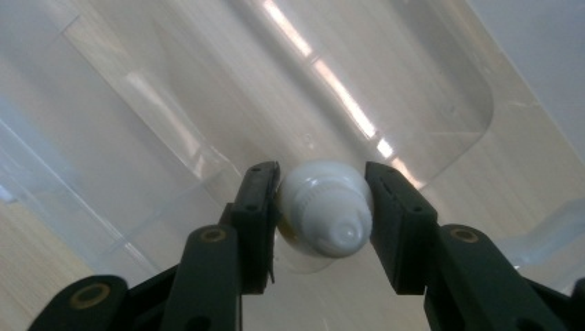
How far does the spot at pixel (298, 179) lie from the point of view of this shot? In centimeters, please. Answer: 9.1 cm
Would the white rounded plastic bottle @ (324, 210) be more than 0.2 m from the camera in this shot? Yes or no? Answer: No
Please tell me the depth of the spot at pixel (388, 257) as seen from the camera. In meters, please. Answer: 0.083 m
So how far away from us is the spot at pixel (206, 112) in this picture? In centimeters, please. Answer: 18.3 cm
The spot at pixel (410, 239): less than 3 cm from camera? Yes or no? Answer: No
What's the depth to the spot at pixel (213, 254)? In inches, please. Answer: 2.5 in
